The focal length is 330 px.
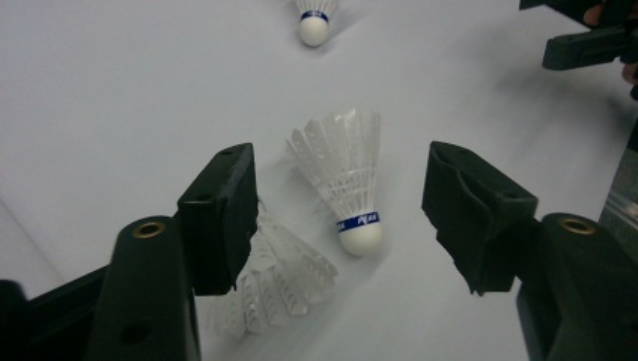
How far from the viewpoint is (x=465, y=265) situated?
8.5 cm

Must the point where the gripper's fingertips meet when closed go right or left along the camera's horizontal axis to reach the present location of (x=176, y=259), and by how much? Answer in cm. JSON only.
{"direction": "left", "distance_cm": 3.3}

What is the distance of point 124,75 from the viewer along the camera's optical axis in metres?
0.250

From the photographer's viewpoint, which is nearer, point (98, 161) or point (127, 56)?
point (98, 161)

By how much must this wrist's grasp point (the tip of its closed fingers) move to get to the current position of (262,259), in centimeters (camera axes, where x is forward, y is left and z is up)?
(8.3, 3.8, -5.1)

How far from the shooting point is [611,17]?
249 mm

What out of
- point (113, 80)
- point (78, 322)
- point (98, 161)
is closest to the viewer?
point (78, 322)

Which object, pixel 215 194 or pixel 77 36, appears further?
pixel 77 36

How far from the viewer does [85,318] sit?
0.210ft

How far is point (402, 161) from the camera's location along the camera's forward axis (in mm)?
247

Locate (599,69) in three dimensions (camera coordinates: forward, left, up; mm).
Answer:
(358, -310, 123)

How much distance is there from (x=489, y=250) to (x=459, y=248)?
1.0 cm

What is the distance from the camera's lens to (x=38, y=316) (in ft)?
0.201

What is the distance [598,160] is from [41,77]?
17.82 inches

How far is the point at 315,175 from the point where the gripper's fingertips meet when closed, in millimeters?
86

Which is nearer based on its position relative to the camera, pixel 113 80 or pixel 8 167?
pixel 8 167

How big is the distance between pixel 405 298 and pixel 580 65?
0.203 m

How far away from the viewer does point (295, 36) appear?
1.008ft

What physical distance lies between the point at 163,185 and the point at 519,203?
0.197 m

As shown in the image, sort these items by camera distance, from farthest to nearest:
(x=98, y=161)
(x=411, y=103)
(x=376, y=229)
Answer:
(x=411, y=103) → (x=98, y=161) → (x=376, y=229)

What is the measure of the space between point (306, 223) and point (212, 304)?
0.071 metres

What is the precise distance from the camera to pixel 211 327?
170 millimetres

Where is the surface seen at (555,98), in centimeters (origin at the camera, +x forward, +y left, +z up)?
(31.9, -23.4, 8.1)

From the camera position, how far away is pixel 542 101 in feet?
1.027

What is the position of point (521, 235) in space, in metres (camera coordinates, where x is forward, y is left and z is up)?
(0.076, -0.047, -0.013)

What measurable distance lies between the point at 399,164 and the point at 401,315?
10.8cm

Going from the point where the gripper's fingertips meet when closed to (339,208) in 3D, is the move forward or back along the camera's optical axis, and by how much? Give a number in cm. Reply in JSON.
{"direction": "forward", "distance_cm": 8.4}
